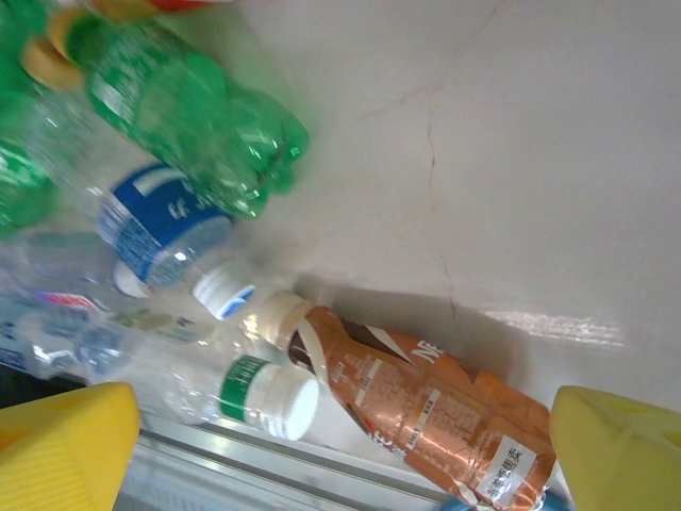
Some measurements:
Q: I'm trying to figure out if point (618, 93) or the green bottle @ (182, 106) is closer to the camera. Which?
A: Point (618, 93).
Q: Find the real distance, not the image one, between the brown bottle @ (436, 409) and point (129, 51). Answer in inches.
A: 8.6 inches.
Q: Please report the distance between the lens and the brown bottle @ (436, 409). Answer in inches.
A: 7.3 inches.
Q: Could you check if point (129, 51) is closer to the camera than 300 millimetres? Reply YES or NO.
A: YES.
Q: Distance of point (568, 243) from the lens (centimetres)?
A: 19.2 centimetres.
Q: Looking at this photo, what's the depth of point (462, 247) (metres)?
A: 0.212 metres.
